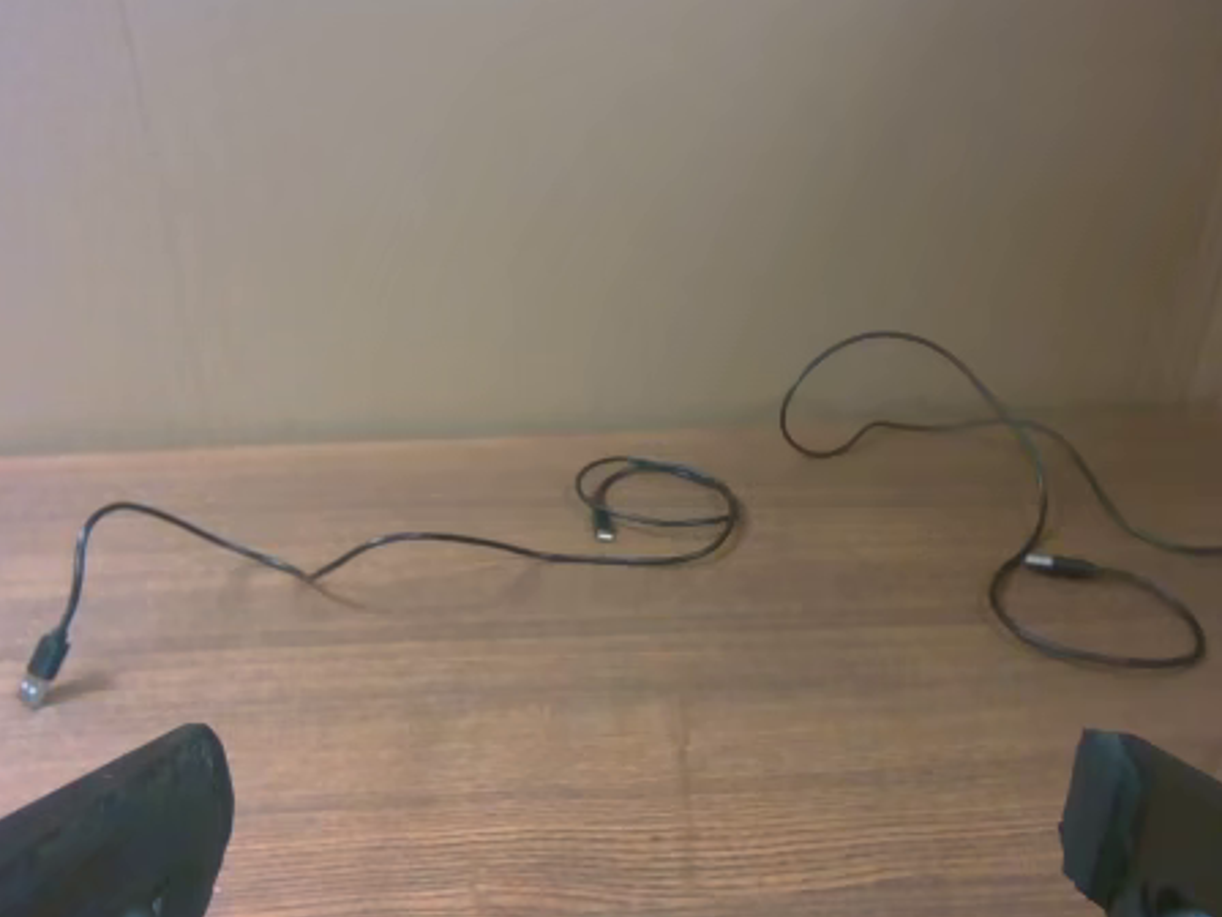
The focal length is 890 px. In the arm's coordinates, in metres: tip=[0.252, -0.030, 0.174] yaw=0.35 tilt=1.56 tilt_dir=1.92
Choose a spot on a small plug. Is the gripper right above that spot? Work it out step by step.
Small plug: pixel (50, 650)
Going straight down, the gripper lands: below the picture
Offset right in the picture ~ -0.265 m
Offset up in the picture ~ 0.235 m
Picture right, in the arm's axes = (cos(yaw), sin(yaw)) = (cos(0.35), sin(0.35)) = (0.939, 0.343)
Picture up, in the arm's axes = (-sin(yaw), cos(yaw)) = (-0.343, 0.939)
Move = offset right * picture right + offset up * picture up = -0.265 * (0.939, 0.343) + 0.235 * (-0.343, 0.939) = (-0.329, 0.130) m
New position = tip + move = (0.252, -0.030) + (-0.329, 0.130) = (-0.077, 0.100) m
Length of the move = sqrt((-0.329)**2 + 0.130**2) = 0.354 m
Lined up (within 0.02 m)? 0.354 >= 0.02, so no
